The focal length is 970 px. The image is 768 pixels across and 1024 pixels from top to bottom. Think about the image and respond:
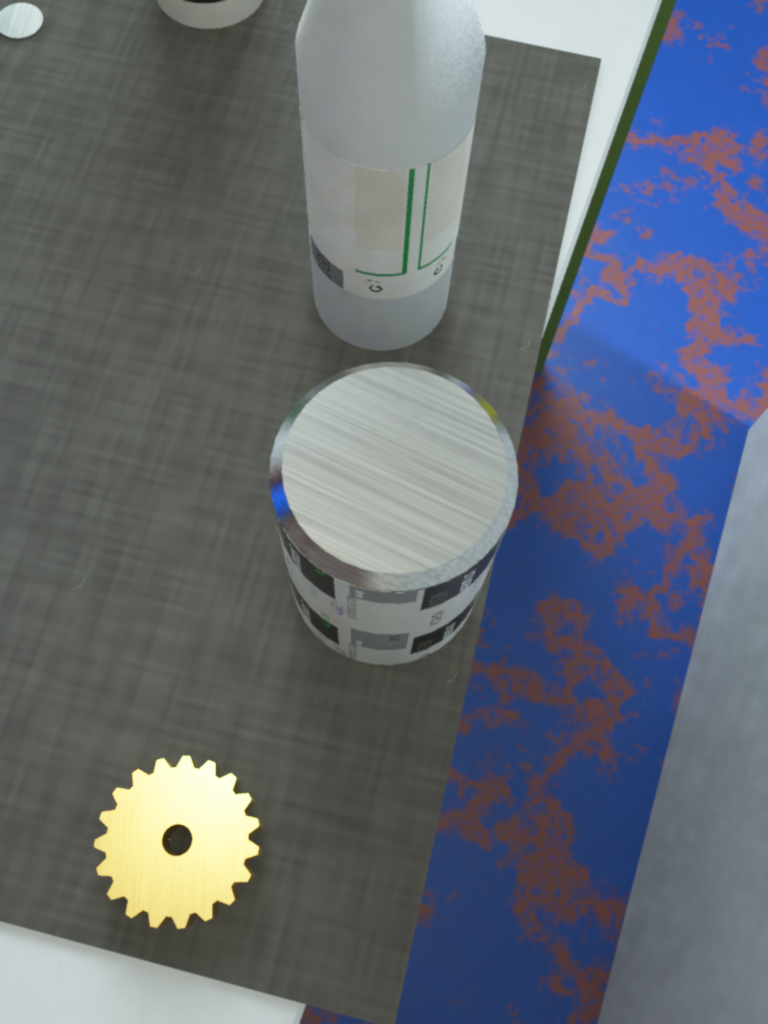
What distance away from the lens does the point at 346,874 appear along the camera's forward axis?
13.64 inches

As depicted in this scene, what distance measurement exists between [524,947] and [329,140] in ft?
3.291

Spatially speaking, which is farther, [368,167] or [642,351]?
[642,351]

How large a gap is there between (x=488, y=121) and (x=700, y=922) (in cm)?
72.0

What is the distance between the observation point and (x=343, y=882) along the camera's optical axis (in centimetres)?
34.6

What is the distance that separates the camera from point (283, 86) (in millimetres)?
474

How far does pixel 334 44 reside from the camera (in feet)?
0.929

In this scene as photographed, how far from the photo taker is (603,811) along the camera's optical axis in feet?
3.750

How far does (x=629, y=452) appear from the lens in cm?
131.0

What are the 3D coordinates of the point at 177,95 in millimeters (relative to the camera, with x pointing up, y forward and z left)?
(203, 470, 100)

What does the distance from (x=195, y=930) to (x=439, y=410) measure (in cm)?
20.1

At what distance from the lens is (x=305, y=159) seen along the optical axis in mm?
341

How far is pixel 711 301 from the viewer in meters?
1.398

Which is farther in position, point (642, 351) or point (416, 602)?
point (642, 351)

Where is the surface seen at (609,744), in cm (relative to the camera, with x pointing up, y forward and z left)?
(-28.2, 117.1, -27.3)

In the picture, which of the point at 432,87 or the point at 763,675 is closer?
the point at 432,87

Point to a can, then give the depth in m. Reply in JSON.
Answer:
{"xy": [390, 507], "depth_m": 0.279}
